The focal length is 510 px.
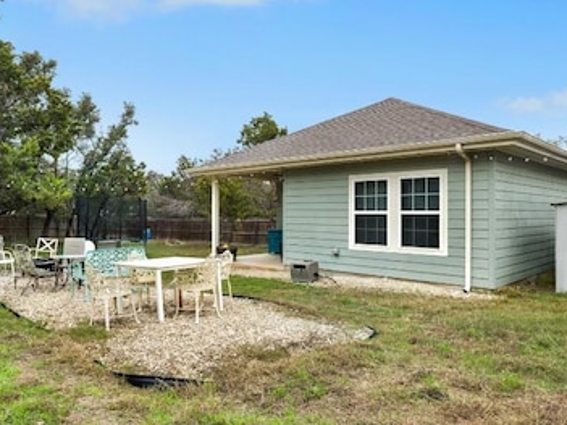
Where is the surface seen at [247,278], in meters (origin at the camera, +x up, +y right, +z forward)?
(-1.26, -0.71, 9.69)

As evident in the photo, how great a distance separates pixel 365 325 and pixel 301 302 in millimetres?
1472

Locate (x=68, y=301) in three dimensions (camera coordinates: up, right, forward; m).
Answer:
(-1.27, -3.07, 6.95)

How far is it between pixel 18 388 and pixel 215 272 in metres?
2.93

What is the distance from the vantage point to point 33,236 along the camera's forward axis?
18.0m

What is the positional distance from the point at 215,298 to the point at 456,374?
3.12 meters

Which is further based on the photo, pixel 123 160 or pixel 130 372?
pixel 123 160

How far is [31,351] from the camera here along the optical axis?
4501 millimetres

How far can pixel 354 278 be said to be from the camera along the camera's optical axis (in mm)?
9498

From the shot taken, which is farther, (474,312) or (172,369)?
(474,312)

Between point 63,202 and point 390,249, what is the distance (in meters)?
9.89

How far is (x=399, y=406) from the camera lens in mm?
3435

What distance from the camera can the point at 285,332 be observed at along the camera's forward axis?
17.7ft

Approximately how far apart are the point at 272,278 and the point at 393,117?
419cm

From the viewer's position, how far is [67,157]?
15.8 metres

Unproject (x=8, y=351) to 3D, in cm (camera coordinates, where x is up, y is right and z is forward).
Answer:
(-129, -255, 446)

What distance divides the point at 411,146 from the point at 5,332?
6.34m

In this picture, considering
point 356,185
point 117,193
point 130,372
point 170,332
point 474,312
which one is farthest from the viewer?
point 117,193

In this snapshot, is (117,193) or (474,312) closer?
(474,312)

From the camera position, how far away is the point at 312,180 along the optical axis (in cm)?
1038

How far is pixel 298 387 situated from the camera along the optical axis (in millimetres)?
3768

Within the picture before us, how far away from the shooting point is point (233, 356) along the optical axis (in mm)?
4473

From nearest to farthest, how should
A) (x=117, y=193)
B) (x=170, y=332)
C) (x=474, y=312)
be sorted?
(x=170, y=332) → (x=474, y=312) → (x=117, y=193)
